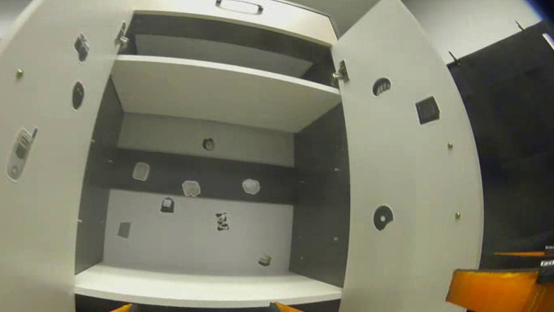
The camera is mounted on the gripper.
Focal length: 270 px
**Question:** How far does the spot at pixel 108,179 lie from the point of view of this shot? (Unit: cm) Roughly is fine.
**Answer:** 52 centimeters

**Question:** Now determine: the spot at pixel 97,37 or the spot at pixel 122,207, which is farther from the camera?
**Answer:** The spot at pixel 122,207

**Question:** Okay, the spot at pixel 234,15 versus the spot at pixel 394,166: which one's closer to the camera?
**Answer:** The spot at pixel 394,166

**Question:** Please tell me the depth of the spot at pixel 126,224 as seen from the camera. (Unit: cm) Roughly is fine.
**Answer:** 54 centimeters

